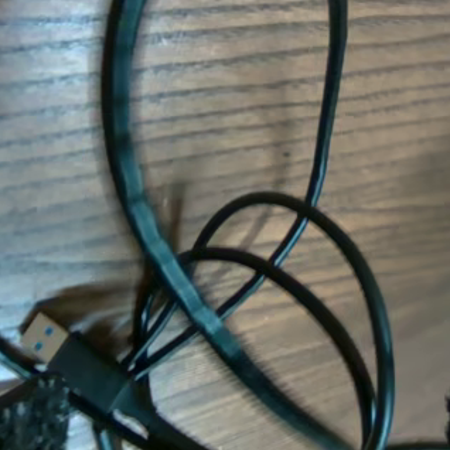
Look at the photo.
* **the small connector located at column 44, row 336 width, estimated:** 0.5 inches
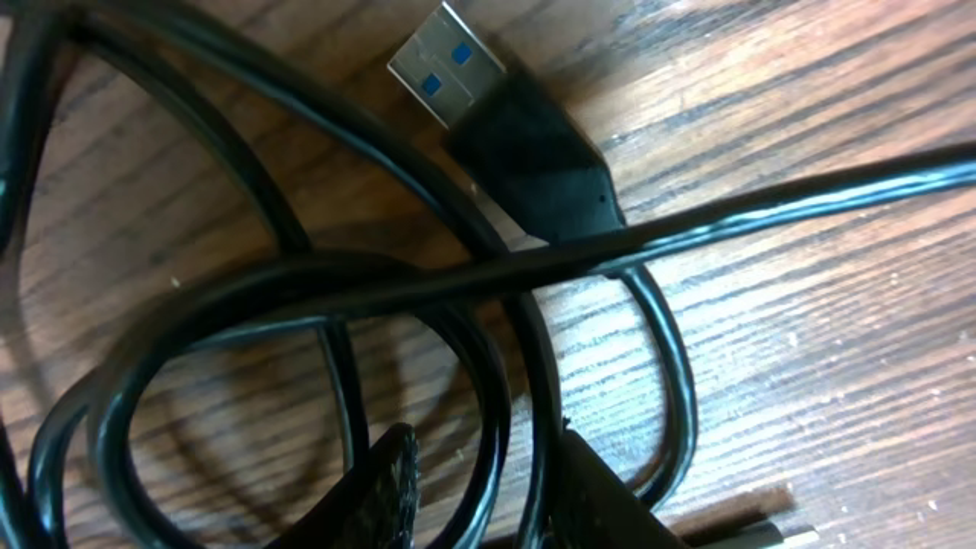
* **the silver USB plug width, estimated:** 0.5 inches
